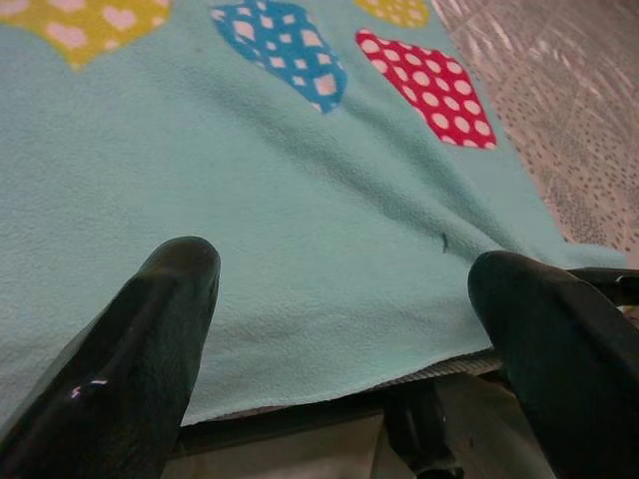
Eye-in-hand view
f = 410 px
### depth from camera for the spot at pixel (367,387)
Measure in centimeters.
25.6 cm

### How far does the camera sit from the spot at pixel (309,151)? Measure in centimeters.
29.2 cm

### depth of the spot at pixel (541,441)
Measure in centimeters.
7.8 cm

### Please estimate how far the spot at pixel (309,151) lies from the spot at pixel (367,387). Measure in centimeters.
16.4 cm

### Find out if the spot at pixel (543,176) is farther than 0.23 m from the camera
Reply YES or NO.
YES

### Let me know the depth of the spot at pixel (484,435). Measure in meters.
0.331 m

